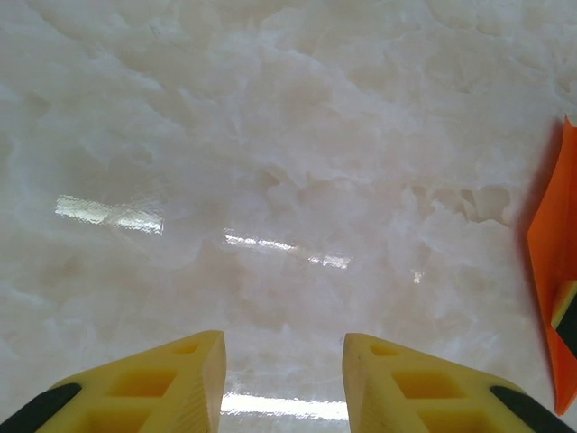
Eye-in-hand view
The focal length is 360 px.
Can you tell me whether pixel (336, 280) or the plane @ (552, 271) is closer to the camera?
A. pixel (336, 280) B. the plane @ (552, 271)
A.

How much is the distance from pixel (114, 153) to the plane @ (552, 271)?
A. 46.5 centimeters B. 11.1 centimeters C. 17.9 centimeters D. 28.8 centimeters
D.

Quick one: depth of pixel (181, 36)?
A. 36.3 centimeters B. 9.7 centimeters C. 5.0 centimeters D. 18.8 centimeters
D.

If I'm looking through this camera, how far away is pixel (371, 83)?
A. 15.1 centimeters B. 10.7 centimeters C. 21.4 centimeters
C.

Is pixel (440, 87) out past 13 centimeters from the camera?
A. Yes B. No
A.

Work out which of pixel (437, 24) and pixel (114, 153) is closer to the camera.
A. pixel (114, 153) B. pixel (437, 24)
A.

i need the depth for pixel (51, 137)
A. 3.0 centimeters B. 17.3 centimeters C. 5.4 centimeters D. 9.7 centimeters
B.

